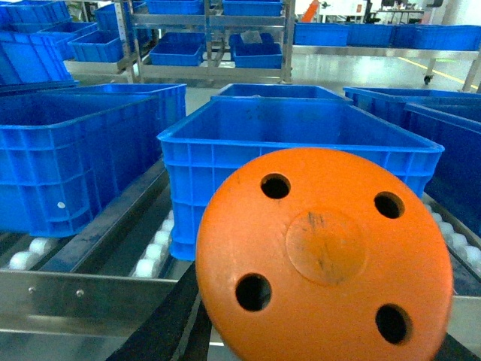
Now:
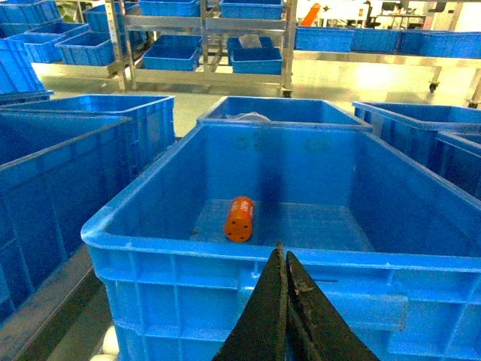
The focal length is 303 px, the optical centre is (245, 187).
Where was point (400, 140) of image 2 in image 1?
[379, 113]
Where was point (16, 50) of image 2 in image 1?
[48, 44]
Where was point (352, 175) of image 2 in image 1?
[337, 139]
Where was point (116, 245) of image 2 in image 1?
[180, 141]
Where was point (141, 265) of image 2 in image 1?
[193, 156]
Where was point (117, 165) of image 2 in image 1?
[147, 133]
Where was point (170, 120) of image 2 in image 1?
[183, 105]
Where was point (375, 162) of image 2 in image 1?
[352, 124]
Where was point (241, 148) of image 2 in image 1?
[247, 119]
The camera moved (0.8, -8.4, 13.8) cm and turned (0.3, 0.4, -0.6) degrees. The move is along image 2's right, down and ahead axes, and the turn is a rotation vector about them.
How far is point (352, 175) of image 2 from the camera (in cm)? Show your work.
Match in image 1: (337, 139)
Lens distortion: small
With the camera's turn undone = (337, 139) rotated by (-0.3, -0.4, 0.6) degrees = (335, 142)
Parallax in y = 142 − 175 = -33 px
Pixels from centre = 142 − 187 = -45 px
Depth = (focal length × move down − pixels from centre × move ahead) / parallax = (303 × (-8.4) − (-45) × 13.8) / (-33) = (-2545.2 − (-621)) / (-33) = -1924.2 / (-33) = 58.3 cm
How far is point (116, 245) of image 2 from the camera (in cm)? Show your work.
Match in image 1: (180, 141)
Lens distortion: small
With the camera's turn undone = (180, 141) rotated by (-0.3, -0.4, 0.6) degrees = (178, 142)
Parallax in y = 142 − 245 = -103 px
Pixels from centre = 142 − 187 = -45 px
Depth = (focal length × move down − pixels from centre × move ahead) / parallax = (303 × (-8.4) − (-45) × 13.8) / (-103) = (-2545.2 − (-621)) / (-103) = -1924.2 / (-103) = 18.7 cm
